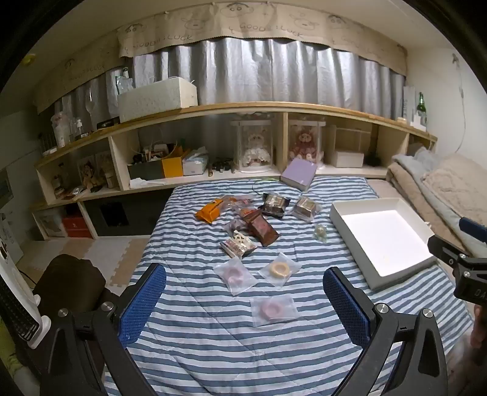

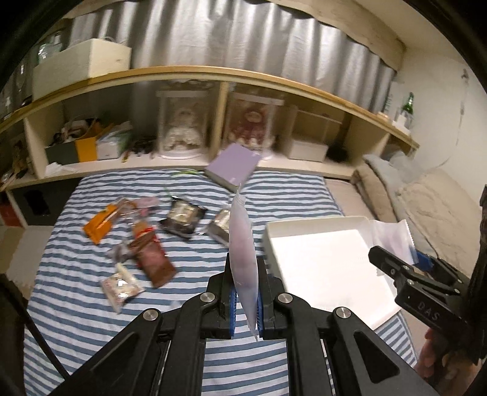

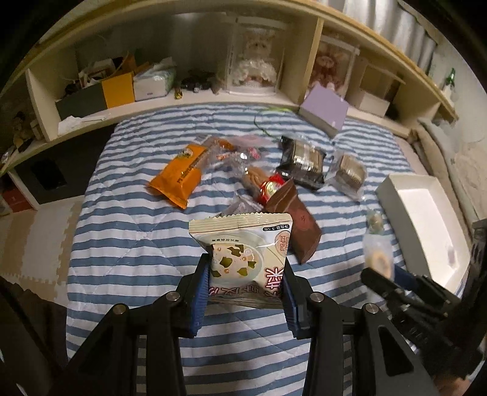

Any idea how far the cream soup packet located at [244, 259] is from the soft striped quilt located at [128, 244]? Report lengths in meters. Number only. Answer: 0.170
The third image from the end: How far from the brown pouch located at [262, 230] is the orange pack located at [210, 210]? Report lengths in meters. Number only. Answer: 0.168
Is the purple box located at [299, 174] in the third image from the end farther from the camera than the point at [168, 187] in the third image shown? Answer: yes
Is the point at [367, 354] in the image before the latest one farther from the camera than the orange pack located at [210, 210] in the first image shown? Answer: no
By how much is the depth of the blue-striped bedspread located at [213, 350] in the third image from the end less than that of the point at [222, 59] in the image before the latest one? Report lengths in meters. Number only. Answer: 0.313
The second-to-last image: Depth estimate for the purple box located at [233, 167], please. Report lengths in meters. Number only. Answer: 0.529
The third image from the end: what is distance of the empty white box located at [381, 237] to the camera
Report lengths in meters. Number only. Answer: 0.480
